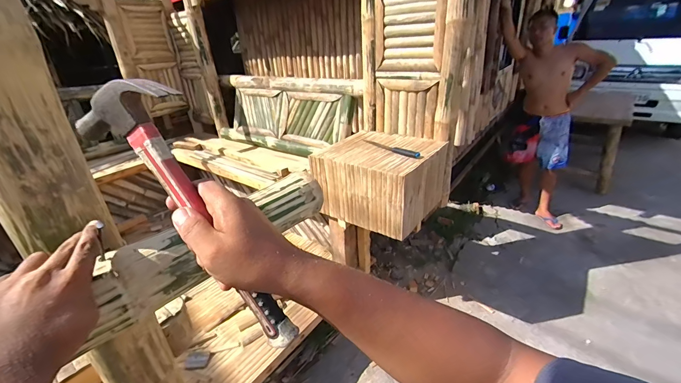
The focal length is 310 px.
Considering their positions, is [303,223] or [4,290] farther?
[303,223]

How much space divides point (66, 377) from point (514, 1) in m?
2.672

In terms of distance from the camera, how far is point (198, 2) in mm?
2182

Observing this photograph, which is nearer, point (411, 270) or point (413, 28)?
point (413, 28)

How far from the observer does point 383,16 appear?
4.635ft

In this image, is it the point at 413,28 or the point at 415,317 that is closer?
the point at 415,317

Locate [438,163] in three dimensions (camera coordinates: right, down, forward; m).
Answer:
(0.450, -0.128, 1.436)

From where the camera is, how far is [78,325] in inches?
11.67

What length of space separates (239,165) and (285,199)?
158.2 cm

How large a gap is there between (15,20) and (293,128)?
185.6 centimetres

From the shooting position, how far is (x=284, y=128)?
7.211 ft

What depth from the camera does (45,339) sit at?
0.271 metres

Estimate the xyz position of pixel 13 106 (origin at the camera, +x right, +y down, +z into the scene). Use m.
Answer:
(-0.330, -0.086, 0.317)

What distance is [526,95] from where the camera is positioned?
2287mm

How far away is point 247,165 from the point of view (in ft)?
6.512

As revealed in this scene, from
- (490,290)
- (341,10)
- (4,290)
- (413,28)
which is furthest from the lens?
(341,10)

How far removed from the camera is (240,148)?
230.2 centimetres

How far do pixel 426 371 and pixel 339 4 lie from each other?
2.500m

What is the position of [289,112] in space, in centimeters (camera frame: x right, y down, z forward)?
(-35.3, -54.4, 215.8)

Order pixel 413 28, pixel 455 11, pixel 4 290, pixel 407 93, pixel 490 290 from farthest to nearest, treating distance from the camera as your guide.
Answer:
pixel 490 290 → pixel 407 93 → pixel 413 28 → pixel 455 11 → pixel 4 290

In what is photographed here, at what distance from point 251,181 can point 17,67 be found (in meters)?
1.589

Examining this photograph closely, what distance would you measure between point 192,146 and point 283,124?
2.551 feet

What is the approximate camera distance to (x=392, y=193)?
48.91 inches
